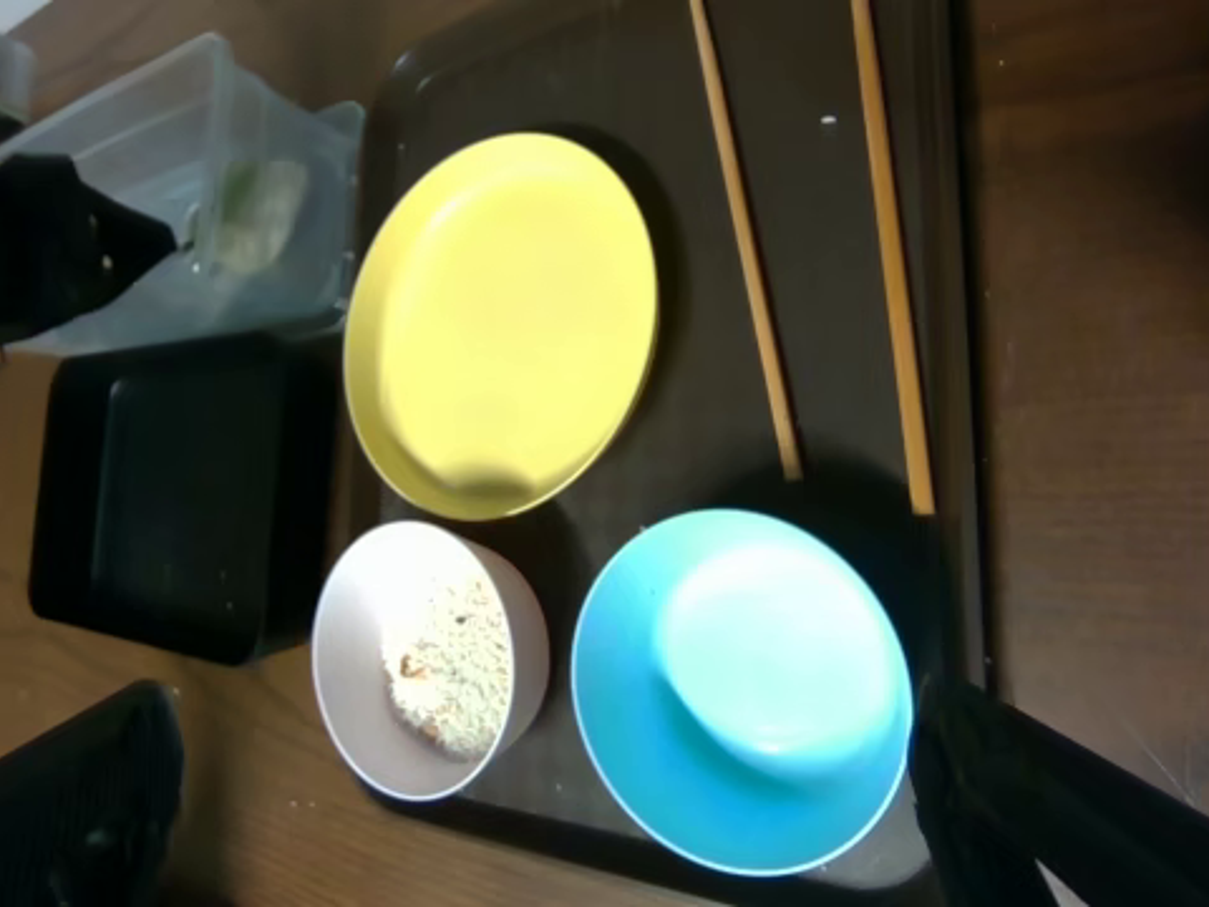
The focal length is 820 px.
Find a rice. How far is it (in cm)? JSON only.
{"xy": [444, 638], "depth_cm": 38.8}
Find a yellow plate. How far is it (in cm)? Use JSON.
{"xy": [499, 326], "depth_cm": 40.3}
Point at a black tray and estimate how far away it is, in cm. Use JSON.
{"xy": [573, 66], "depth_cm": 39.4}
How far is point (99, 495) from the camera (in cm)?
60.7
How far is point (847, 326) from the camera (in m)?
0.31
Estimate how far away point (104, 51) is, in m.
0.69
